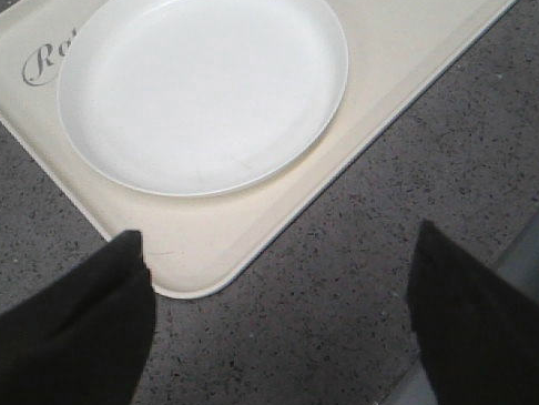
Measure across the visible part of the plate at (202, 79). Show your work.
True span ≈ 18.6 cm
Edges: (59, 79), (346, 79)
Apparent span = 346 - 59 = 287 px
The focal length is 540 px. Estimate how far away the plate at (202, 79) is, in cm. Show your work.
Depth = focal length · true span / apparent span = 540 · 18.6 / 287 = 35.0 cm
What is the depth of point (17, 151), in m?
0.35
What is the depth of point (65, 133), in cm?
32.6
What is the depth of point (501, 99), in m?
0.34
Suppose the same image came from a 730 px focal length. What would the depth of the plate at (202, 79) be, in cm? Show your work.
Depth = focal length · true span / apparent span = 730 · 18.6 / 287 = 47.3 cm
